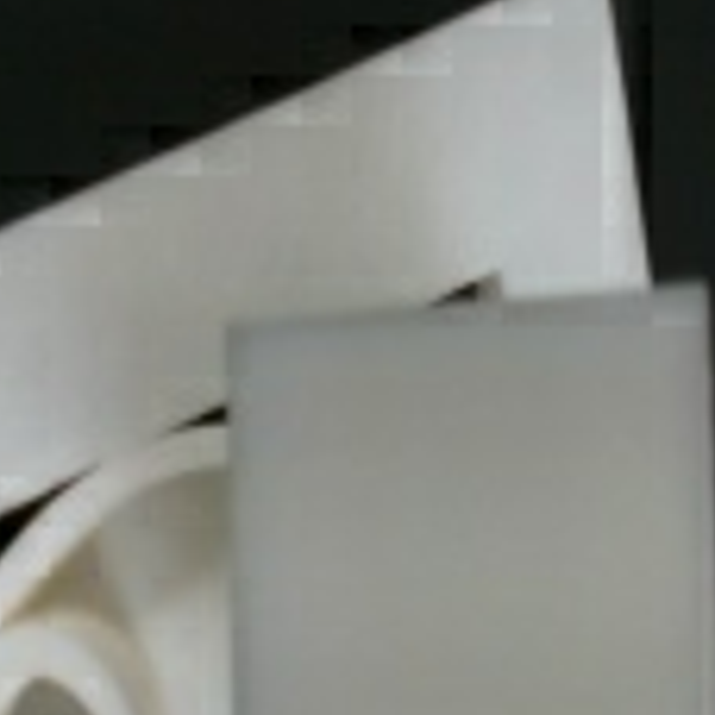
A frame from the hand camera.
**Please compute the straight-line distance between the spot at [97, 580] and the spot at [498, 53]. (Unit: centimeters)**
About 7.8 centimeters.

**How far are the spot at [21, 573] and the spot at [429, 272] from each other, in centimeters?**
About 6.2 centimeters.

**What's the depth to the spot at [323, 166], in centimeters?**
About 13.9 centimeters.

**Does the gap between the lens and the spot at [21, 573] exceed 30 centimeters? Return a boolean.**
False

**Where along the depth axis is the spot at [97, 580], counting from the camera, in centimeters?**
About 15.9 centimeters.

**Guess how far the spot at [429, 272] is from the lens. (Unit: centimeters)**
About 13.9 centimeters.

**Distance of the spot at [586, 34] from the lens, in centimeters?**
About 14.0 centimeters.

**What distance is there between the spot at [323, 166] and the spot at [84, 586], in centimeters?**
About 5.6 centimeters.

